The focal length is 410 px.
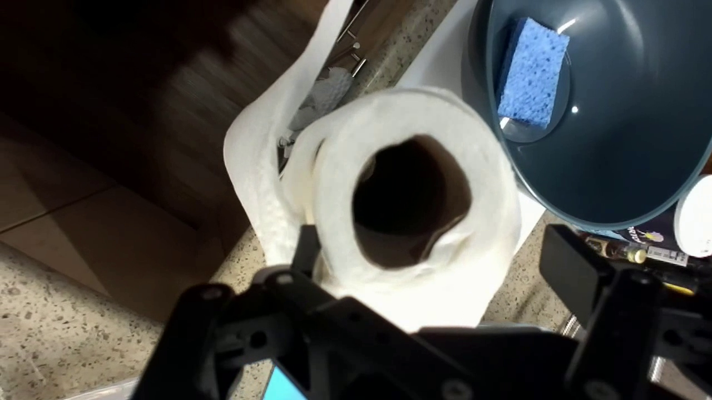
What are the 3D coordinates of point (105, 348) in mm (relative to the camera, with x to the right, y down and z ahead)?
(-226, 132, 365)

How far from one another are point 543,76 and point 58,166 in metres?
0.863

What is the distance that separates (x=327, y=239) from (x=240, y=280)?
0.265 m

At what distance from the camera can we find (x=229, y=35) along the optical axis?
3.718 ft

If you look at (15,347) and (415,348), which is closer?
(415,348)

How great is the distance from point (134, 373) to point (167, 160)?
33.25 inches

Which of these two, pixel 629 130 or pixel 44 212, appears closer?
pixel 629 130

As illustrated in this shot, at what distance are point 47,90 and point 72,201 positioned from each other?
533mm

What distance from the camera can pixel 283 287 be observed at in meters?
0.111

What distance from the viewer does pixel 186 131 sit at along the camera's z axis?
1.121 m

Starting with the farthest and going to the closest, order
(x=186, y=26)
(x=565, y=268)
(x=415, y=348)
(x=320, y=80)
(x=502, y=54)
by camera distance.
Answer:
(x=186, y=26) → (x=320, y=80) → (x=502, y=54) → (x=565, y=268) → (x=415, y=348)

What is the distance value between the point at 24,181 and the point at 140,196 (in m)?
0.507

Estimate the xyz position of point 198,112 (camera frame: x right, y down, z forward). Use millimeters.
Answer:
(-443, -245, 1128)

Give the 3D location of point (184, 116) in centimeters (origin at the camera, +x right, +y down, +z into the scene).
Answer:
(-47.6, -23.1, 111.6)

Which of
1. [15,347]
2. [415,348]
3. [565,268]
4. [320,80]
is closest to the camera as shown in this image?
[415,348]

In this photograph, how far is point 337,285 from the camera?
16.4 centimetres

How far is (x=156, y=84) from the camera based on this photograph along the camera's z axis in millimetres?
1081

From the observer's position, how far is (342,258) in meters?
0.165

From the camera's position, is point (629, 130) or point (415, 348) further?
point (629, 130)

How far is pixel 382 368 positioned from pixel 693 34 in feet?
1.718

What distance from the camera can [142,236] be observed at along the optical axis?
707mm

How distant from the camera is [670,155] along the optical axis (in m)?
0.424

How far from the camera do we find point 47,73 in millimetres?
988
